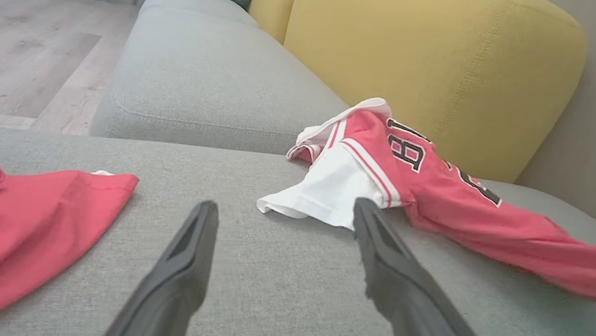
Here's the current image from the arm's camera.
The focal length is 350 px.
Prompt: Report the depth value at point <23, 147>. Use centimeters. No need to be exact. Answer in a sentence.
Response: Point <23, 147> has a depth from the camera of 33cm.

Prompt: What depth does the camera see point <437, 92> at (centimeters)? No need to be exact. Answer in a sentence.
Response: Relative to the camera, point <437, 92> sits at a depth of 68cm.

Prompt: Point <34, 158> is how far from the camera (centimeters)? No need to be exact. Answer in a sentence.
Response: Along the camera's viewing axis, point <34, 158> is 31cm out.

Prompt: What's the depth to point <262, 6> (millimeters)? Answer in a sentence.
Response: The distance between the lens and point <262, 6> is 1948mm.

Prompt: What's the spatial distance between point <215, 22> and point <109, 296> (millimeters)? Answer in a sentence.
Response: As the crow flies, point <215, 22> to point <109, 296> is 1228mm.

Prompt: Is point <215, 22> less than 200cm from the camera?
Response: Yes

